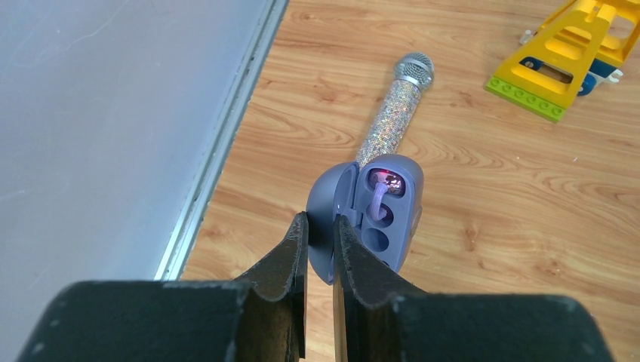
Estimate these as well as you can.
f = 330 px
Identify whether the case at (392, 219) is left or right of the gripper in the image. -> Right.
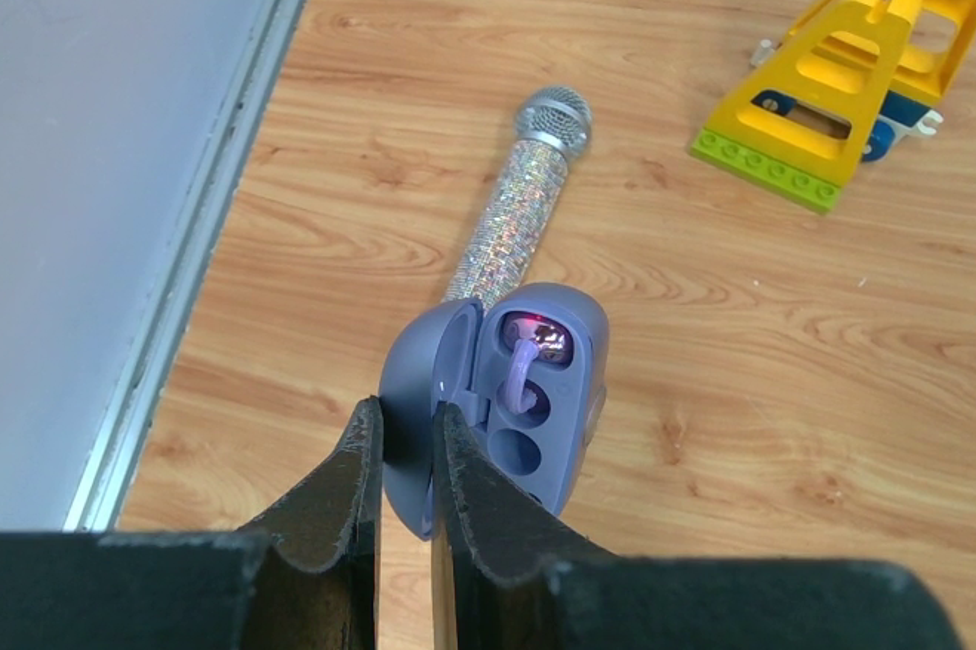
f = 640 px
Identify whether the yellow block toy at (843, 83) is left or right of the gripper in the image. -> Right.
